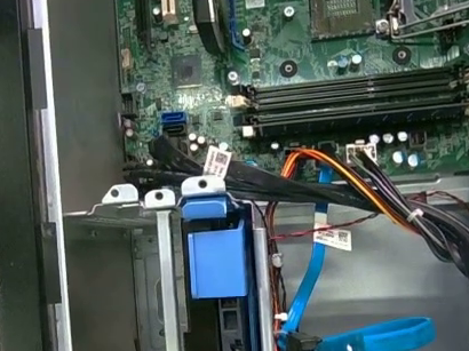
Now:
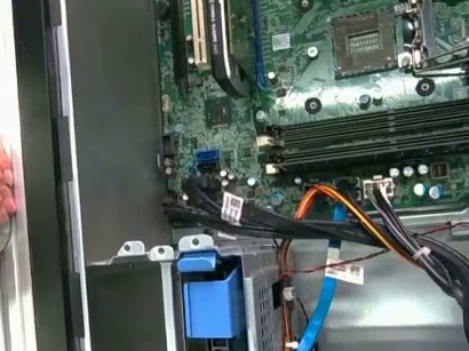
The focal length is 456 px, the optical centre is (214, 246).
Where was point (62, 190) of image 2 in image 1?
[33, 120]
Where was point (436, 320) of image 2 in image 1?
[410, 292]
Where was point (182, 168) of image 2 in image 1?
[143, 132]
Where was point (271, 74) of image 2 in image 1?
[246, 32]
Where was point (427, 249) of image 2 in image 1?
[420, 211]
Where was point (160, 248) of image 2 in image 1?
[158, 193]
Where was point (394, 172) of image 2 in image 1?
[374, 138]
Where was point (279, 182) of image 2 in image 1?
[252, 148]
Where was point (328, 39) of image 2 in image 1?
[305, 0]
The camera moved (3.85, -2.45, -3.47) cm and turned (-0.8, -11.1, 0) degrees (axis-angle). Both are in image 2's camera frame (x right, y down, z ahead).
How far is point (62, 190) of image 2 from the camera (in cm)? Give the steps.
In image 1: (33, 120)
Lens distortion: small
Corrected for the turn = (33, 120) rotated by (0.8, 11.1, 0) degrees = (129, 120)
Disparity in y = 120 - 190 = -70 px
Pixels from centre = 120 - 246 = -126 px
Depth = (focal length * move down - pixels from centre * move ahead) / disparity = (456 * (-2.45) - (-126) * (-3.47)) / (-70) = (-1117.2 - 437.22) / (-70) = -1554.42 / (-70) = 22.2 cm
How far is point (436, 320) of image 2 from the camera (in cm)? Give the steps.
In image 1: (410, 292)
Lens distortion: small
Corrected for the turn = (410, 292) rotated by (0.8, 11.1, 0) degrees = (525, 290)
Disparity in x = 525 - 436 = 89 px
Pixels from centre = 525 - 214 = 311 px
Depth = (focal length * move right - pixels from centre * move ahead) / disparity = (456 * 3.85 - 311 * (-3.47)) / 89 = (1755.6 - (-1079.17)) / 89 = 2834.77 / 89 = 31.9 cm
